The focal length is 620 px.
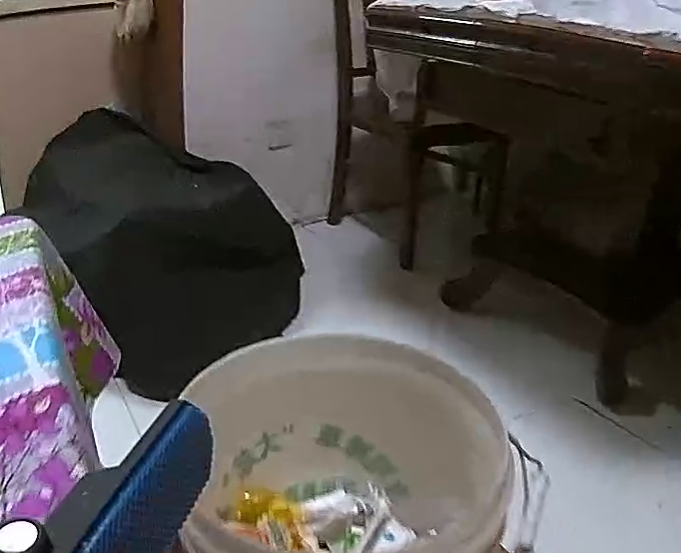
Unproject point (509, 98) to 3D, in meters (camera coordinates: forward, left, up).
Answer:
(1.000, -0.288, 0.310)

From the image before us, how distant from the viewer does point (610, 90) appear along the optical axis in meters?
0.67

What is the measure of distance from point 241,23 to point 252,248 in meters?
0.68

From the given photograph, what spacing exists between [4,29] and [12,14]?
0.05m

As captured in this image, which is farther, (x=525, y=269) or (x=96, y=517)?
(x=525, y=269)

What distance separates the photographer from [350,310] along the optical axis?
1542 millimetres

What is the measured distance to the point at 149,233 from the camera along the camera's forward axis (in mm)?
1326

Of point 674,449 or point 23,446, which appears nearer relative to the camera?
point 23,446

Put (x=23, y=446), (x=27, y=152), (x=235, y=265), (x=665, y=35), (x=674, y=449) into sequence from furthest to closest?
1. (x=27, y=152)
2. (x=235, y=265)
3. (x=674, y=449)
4. (x=665, y=35)
5. (x=23, y=446)

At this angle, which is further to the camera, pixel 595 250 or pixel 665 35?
pixel 595 250

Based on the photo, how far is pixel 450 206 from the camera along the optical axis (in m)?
2.20

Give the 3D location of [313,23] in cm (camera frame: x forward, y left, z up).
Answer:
(179.0, 10.8, 77.7)

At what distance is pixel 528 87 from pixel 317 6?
104.6 cm

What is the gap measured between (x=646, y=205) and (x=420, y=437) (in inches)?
35.88

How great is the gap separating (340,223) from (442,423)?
5.310 feet

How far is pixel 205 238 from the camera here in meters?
1.42

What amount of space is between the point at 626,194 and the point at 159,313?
1.05 m

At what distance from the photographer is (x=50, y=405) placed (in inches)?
15.53

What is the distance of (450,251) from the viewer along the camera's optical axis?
1.86 metres

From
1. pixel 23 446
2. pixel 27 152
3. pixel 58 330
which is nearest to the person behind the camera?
pixel 23 446

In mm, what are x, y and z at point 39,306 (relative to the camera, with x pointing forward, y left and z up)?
(510, 277, -31)

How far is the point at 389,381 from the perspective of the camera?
516 millimetres

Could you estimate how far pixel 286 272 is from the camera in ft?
5.27
